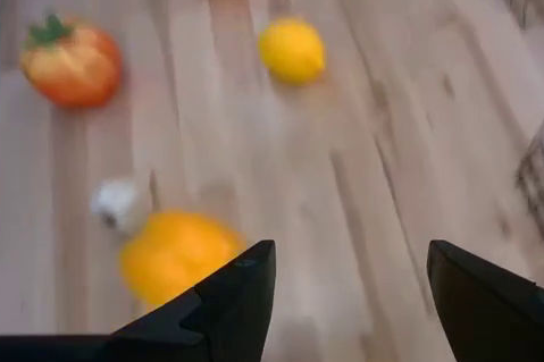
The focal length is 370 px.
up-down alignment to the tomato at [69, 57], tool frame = Up: 2.3 inches.
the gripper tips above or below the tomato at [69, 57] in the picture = Below.
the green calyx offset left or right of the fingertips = Left: 10.0 inches.
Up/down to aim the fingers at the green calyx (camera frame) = Up.
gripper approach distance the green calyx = 9.7 inches.
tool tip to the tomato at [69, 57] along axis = 9.4 inches.
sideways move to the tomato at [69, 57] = Left: 9.1 inches.
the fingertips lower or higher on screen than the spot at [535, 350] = Higher.
